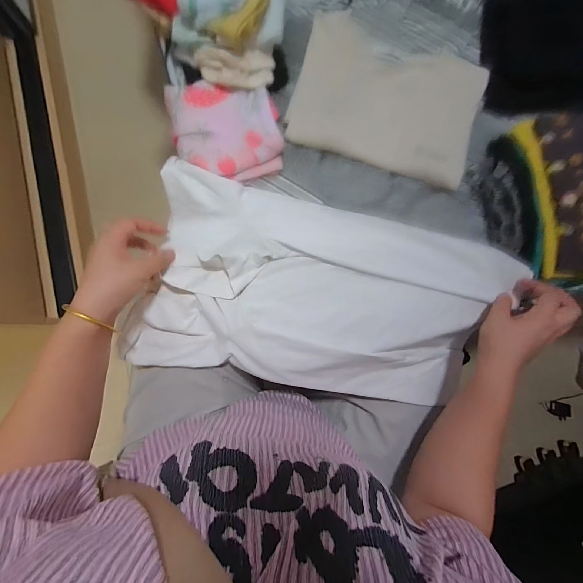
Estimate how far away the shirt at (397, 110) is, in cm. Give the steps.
Edges: (300, 70), (474, 121)
Physical size ≈ 30.2 cm
Size in pixels = √((474 − 300)² + (121 − 70)²) = 181 px
Focal length ≈ 280 px
Depth = focal length × physical size / size in pixels = 280 × 30.2 / 181 = 46.7 cm
